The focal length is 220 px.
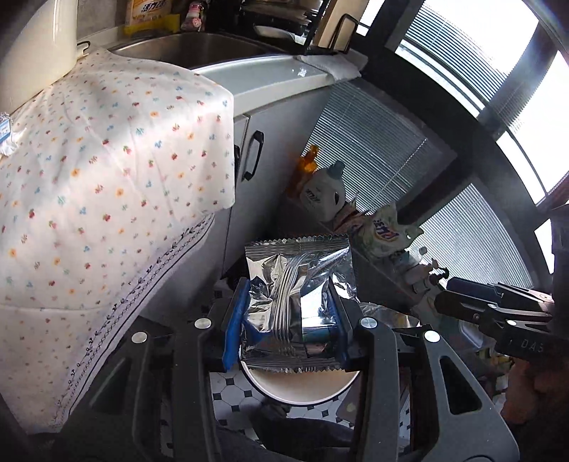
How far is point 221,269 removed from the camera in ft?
2.72

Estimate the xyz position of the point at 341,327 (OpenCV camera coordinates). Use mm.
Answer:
(23, 40, 79)

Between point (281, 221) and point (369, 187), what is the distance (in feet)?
1.36

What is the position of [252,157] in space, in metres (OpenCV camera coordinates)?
(-0.060, -0.132, 0.396)

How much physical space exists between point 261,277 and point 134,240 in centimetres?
17.8

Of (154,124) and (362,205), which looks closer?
(154,124)

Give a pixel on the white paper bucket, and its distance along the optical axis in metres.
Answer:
(302,387), 0.337 metres

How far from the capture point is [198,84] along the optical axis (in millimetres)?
191

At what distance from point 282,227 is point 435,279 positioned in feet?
2.38

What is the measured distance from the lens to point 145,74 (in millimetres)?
180

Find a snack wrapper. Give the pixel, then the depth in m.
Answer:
[299,284], 0.105 m

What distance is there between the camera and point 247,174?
1.402 feet

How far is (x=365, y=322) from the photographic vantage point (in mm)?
75

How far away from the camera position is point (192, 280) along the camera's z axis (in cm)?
60.1

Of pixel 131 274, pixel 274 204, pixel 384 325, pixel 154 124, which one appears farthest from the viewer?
pixel 274 204

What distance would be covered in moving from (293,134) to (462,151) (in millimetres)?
526

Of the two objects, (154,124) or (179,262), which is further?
(179,262)

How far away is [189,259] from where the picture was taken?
1.546ft

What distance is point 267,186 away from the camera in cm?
60.8
